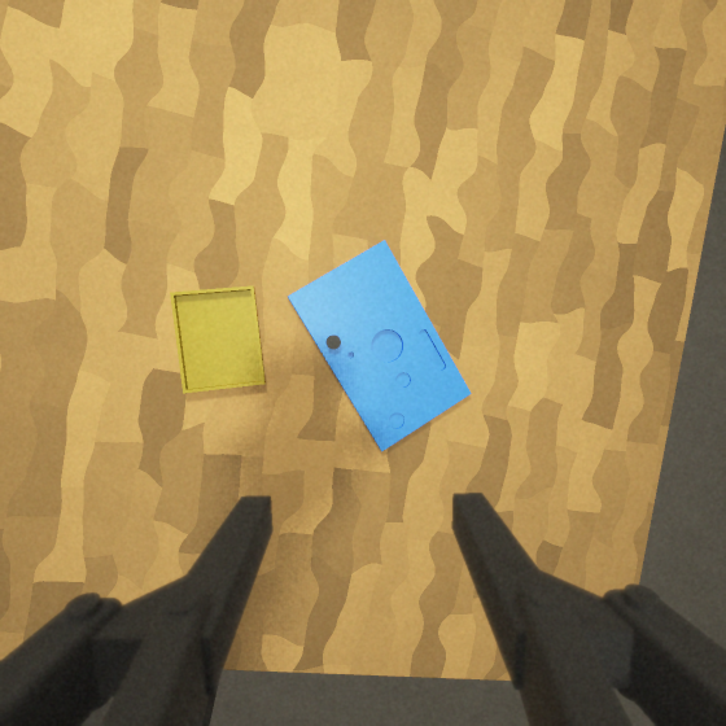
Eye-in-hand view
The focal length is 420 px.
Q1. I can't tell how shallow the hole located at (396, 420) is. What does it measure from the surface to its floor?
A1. 3 mm

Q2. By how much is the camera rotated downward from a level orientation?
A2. 80°

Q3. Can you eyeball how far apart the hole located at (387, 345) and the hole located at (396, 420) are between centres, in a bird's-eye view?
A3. 78 mm

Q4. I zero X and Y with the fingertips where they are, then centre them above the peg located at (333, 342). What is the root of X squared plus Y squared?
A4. 48 mm

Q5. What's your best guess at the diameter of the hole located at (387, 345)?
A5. 34 mm

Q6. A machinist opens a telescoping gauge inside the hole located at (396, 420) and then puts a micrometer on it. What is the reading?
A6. 17 mm

